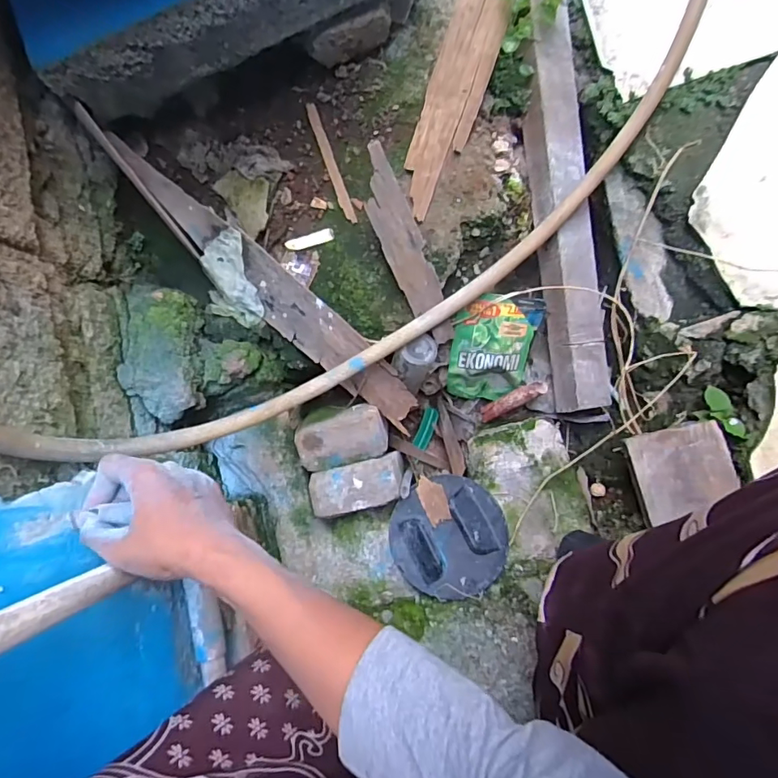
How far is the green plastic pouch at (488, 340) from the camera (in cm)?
63.4
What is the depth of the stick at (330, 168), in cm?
59.6
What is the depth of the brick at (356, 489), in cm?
60.7
